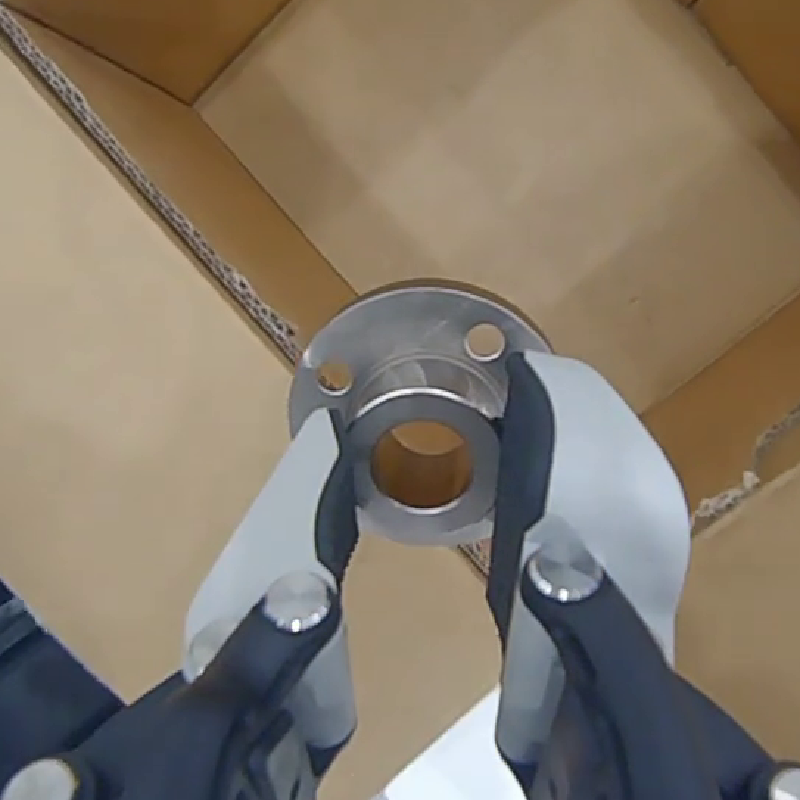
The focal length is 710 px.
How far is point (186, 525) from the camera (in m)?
0.24
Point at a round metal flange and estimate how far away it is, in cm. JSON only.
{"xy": [408, 367], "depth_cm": 12.6}
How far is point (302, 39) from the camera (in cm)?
36.3
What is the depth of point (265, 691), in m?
0.08
